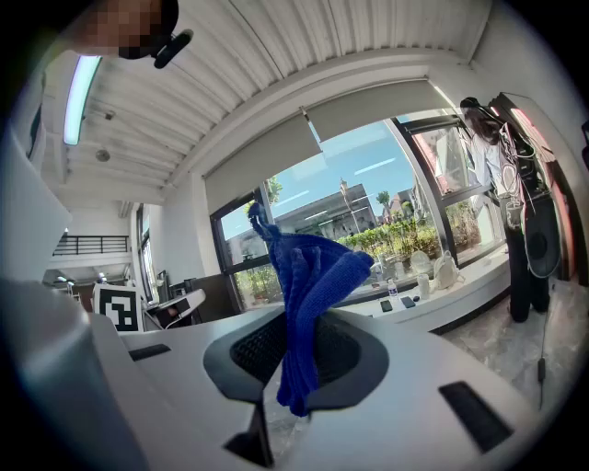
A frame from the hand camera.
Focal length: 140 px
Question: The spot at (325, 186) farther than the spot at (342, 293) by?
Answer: Approximately 1.40 meters.

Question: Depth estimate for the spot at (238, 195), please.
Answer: Approximately 1.59 meters.

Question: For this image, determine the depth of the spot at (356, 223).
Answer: Approximately 1.36 meters.

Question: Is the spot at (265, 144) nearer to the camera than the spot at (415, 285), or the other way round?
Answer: The spot at (415, 285).

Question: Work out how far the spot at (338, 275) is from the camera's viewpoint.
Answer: Approximately 0.09 meters.

